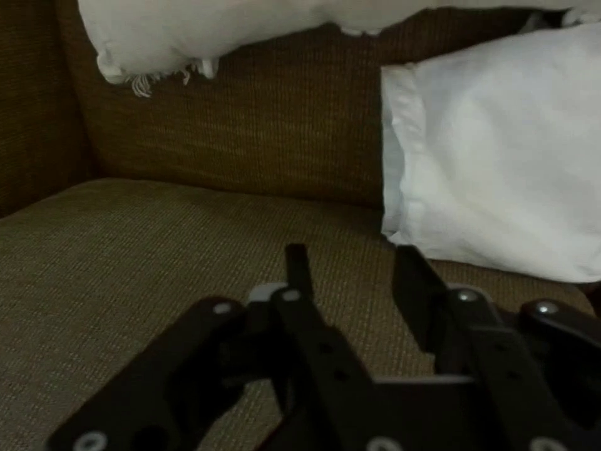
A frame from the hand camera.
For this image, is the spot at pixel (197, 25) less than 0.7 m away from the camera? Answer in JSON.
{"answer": true}

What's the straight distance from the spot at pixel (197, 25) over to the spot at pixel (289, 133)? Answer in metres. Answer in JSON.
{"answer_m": 0.125}

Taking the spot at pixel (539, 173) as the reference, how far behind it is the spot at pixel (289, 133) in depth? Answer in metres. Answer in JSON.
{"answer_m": 0.080}

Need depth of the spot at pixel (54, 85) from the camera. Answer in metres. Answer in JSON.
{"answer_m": 0.498}

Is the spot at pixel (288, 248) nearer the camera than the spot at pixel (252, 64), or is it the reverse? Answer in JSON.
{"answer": "spot at pixel (288, 248)"}

